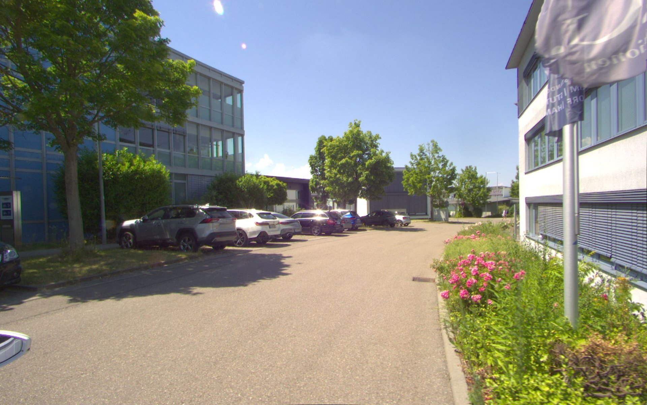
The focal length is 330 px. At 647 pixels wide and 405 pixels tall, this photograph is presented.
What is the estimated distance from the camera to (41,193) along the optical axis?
15.5 m

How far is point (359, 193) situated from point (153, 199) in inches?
616

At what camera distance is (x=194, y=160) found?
941 inches

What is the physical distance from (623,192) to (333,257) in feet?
26.1

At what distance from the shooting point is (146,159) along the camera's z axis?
54.8 ft

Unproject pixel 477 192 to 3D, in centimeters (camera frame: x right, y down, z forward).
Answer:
(2932, -291, 6328)

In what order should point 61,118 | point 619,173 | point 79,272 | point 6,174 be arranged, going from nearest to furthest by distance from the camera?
point 79,272
point 619,173
point 61,118
point 6,174

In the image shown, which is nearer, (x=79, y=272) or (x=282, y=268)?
(x=79, y=272)

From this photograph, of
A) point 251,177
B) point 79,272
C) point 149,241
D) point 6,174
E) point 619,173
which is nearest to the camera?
point 79,272

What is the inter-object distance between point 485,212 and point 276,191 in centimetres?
5278

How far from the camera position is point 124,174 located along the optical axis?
1461cm

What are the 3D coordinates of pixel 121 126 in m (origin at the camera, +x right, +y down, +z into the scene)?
(-6.68, -2.61, 10.94)

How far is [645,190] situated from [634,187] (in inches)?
18.3

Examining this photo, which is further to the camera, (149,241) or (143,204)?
(143,204)

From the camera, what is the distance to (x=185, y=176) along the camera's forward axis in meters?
23.3

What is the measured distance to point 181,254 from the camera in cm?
1027

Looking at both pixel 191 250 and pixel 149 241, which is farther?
pixel 149 241

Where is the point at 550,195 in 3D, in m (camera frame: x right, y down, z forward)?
(9.19, -0.52, 13.44)

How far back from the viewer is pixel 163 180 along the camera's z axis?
16332 mm

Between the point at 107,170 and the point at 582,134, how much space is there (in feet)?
53.1

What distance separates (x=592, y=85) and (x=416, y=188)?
39.2 metres

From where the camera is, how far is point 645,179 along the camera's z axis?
690 centimetres

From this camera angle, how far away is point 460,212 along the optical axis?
63207 mm
